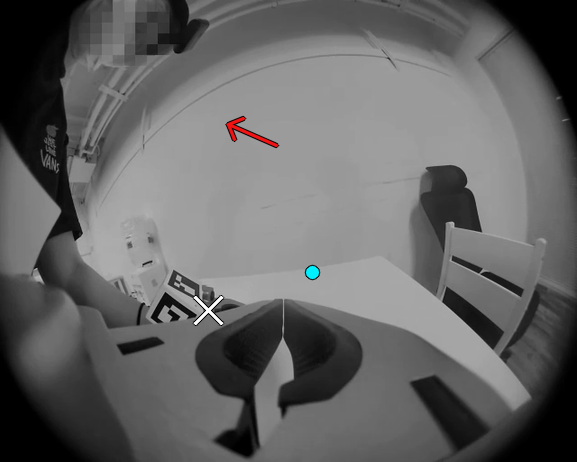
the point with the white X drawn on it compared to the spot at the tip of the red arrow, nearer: the point with the white X drawn on it
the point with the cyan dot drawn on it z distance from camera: 50 cm
